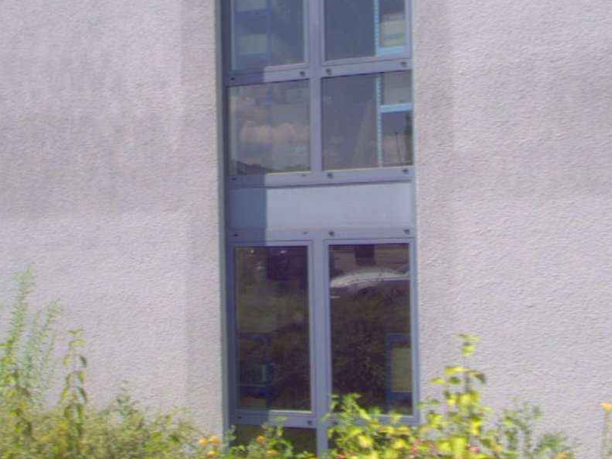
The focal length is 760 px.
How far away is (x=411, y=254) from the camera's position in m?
6.95

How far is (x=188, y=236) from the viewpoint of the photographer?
7.46m

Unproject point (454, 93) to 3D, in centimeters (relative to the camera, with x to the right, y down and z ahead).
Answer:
(130, -114, 676)

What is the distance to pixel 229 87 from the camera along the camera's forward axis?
7.48m

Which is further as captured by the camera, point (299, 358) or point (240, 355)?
point (299, 358)

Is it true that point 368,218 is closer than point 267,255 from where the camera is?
Yes

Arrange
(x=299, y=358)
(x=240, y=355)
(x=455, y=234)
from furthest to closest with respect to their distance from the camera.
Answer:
(x=299, y=358), (x=240, y=355), (x=455, y=234)

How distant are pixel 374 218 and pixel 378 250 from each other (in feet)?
0.95

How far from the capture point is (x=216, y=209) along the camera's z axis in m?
7.37

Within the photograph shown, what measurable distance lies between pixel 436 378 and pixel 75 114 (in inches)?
173

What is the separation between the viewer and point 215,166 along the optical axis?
739 cm

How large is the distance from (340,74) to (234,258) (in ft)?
6.49

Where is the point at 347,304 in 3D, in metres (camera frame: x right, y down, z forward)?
(0.62, 1.05, 11.15)

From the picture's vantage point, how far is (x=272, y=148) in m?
7.87

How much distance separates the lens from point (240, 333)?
7.53m

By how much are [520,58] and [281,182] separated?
240 centimetres

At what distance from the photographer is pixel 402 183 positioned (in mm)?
7045

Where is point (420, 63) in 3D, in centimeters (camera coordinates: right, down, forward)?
(101, -142, 683)

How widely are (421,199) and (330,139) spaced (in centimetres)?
164

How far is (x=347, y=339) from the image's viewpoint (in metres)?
11.0

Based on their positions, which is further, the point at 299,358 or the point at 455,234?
the point at 299,358

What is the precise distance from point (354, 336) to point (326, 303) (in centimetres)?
452

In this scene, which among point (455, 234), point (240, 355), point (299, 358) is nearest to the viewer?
point (455, 234)
